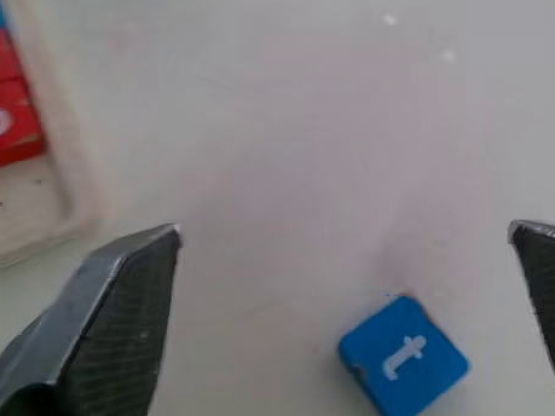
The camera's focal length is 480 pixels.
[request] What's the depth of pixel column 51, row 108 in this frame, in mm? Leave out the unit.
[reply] 192
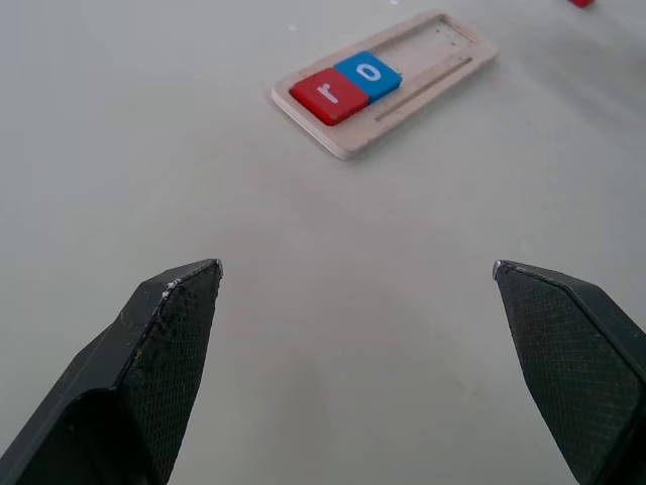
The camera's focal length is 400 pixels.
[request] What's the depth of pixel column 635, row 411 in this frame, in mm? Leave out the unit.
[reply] 57
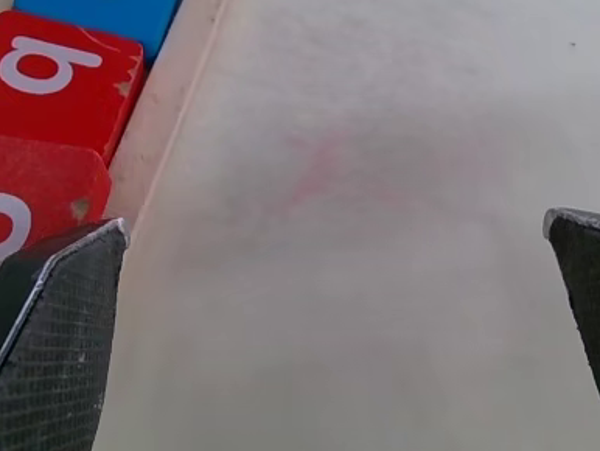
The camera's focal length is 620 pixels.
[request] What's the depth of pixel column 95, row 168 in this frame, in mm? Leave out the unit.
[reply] 113
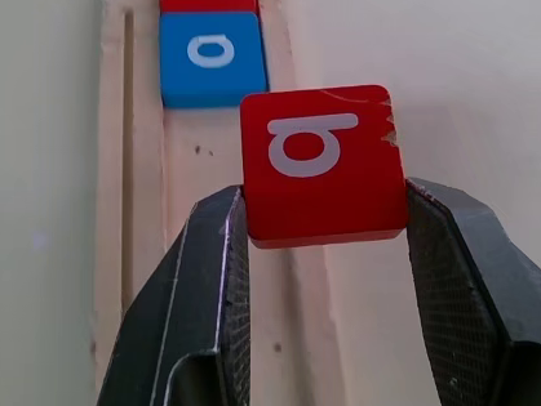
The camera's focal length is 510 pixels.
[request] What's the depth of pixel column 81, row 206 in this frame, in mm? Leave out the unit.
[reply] 144
